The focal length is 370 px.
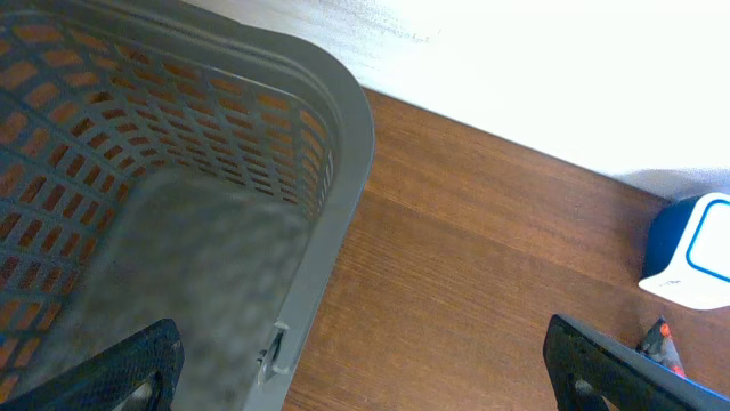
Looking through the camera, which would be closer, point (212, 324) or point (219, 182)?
point (212, 324)

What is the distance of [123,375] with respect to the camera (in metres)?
0.073

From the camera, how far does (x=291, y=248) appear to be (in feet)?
1.438

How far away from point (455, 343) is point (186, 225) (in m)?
0.351

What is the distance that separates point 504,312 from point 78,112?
19.67 inches

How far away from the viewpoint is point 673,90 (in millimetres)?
369

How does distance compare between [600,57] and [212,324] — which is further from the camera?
[212,324]

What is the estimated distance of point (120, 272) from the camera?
417 millimetres

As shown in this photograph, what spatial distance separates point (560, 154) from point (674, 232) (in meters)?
0.163

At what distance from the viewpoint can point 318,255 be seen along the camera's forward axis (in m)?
0.182

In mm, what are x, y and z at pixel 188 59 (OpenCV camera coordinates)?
(-120, -99, 249)

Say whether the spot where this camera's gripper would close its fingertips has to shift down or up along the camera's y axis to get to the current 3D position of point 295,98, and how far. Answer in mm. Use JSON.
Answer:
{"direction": "up", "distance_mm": 104}

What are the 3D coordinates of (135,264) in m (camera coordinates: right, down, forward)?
(-0.264, 0.066, 0.421)

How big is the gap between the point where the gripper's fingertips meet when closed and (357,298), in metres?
0.366

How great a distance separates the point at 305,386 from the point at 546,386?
285 mm

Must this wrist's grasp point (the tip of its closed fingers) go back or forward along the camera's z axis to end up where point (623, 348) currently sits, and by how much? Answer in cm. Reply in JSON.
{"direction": "back", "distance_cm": 1.9}

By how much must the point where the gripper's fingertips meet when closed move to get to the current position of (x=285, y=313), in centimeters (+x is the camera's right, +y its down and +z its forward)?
(-3.6, 1.6, 7.7)

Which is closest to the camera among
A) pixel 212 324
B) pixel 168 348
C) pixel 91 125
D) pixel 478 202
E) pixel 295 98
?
pixel 168 348

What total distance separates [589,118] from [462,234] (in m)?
0.206

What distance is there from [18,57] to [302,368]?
378 millimetres

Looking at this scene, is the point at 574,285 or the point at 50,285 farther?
the point at 574,285

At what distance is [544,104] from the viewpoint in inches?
17.70

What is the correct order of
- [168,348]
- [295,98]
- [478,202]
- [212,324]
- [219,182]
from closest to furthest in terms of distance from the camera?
[168,348], [295,98], [212,324], [219,182], [478,202]

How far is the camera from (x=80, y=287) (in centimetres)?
40.3

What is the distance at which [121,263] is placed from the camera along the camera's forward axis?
1.378 ft

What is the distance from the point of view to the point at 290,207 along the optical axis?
44.7 centimetres

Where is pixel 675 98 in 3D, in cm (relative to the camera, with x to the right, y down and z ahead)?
(31.8, -11.0, 37.6)
